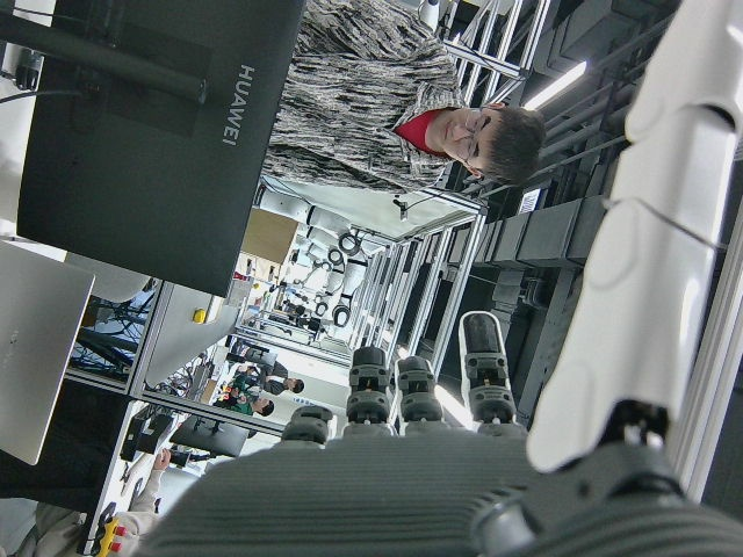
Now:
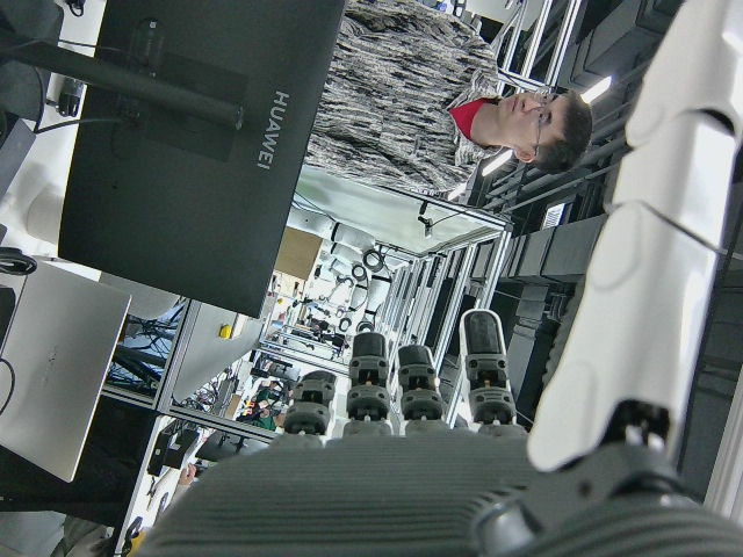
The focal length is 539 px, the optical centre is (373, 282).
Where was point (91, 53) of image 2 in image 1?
[48, 23]
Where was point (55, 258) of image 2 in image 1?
[15, 237]
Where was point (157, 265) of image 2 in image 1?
[120, 243]
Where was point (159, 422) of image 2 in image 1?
[132, 408]
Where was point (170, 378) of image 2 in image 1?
[142, 363]
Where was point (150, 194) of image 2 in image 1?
[112, 170]
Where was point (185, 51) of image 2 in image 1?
[146, 22]
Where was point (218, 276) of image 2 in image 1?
[184, 255]
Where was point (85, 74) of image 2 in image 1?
[43, 45]
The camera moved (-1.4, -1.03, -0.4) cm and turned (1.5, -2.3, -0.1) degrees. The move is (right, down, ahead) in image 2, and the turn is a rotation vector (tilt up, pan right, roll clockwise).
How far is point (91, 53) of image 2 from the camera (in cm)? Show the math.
In image 1: (48, 23)
Lens distortion: small
With the camera's turn undone = (48, 23) rotated by (-1.5, 2.3, 0.1) degrees = (81, 45)
Shift in x = 81 - 91 = -10 px
Pixels from centre = 81 - 373 = -292 px
Depth = (focal length × move right - pixels from centre × move ahead) / shift = (539 × (-1.4) - (-292) × (-0.4)) / (-10) = (-754.6 - 116.8) / (-10) = -871.4 / (-10) = 87.1 cm
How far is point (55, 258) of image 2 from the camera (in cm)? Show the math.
In image 1: (15, 237)
Lens distortion: small
With the camera's turn undone = (15, 237) rotated by (-1.5, 2.3, 0.1) degrees = (46, 252)
Shift in x = 46 - 55 = -9 px, too small to triangulate
Estimated depth ≈ 98.6 cm
